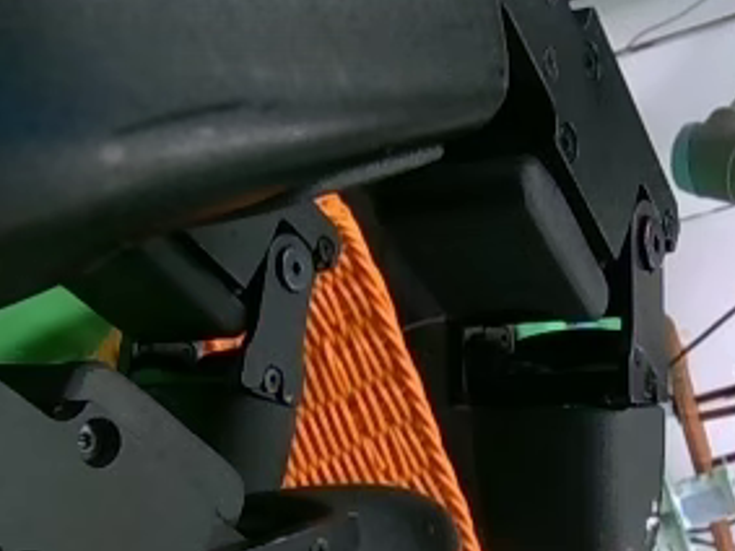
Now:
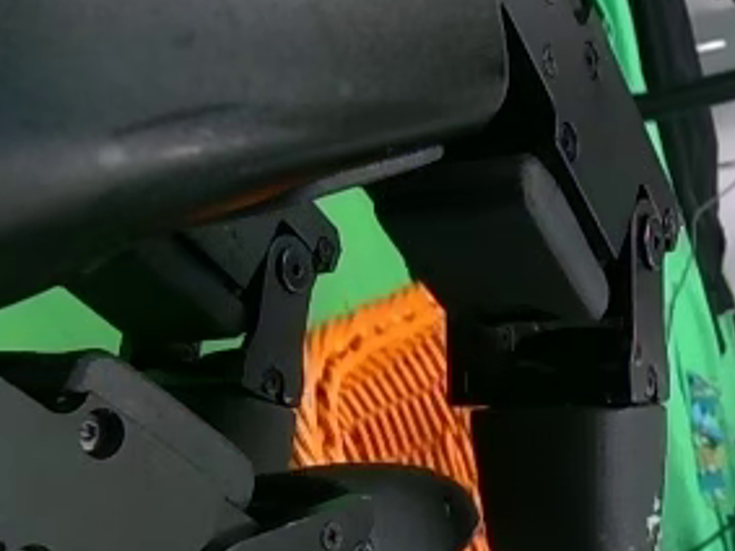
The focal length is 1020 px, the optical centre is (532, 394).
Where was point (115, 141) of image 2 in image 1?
on the gripper
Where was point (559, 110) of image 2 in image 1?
on the gripper
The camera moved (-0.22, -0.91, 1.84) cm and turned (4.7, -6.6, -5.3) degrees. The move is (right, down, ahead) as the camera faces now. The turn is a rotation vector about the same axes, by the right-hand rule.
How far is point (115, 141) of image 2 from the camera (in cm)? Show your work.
Match in image 1: it moves with the camera, so can't triangulate
Estimated depth ≈ 6.4 cm
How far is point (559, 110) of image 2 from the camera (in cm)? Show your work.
Match in image 1: it moves with the camera, so can't triangulate
Estimated depth ≈ 11.2 cm
